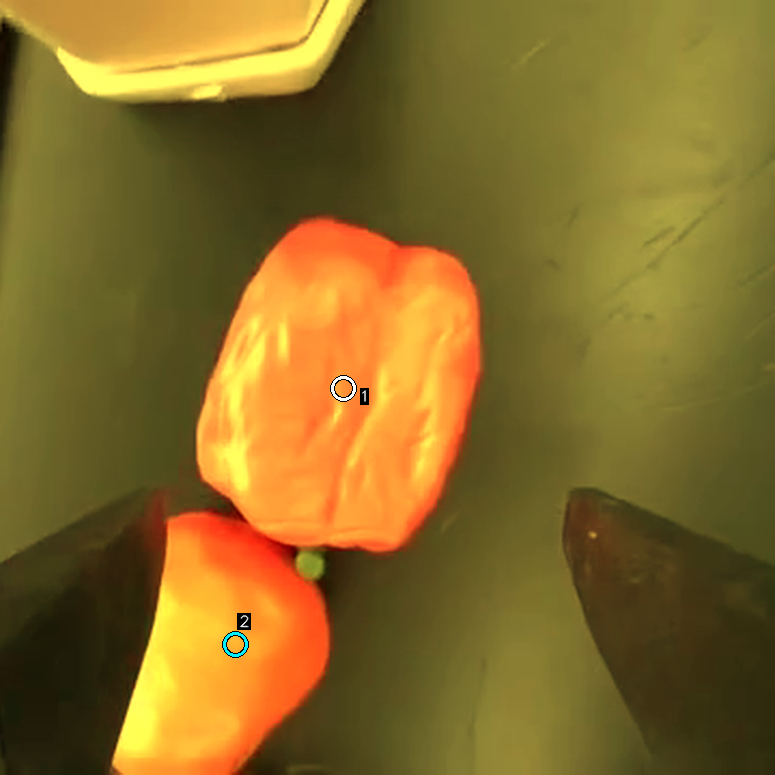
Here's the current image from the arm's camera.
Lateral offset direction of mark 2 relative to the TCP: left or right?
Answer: Left.
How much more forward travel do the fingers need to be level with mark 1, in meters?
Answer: Approximately 0.058 m.
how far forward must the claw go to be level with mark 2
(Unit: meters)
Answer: Approximately 0.046 m.
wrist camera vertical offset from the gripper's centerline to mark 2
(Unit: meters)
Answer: Down 0.064 m.
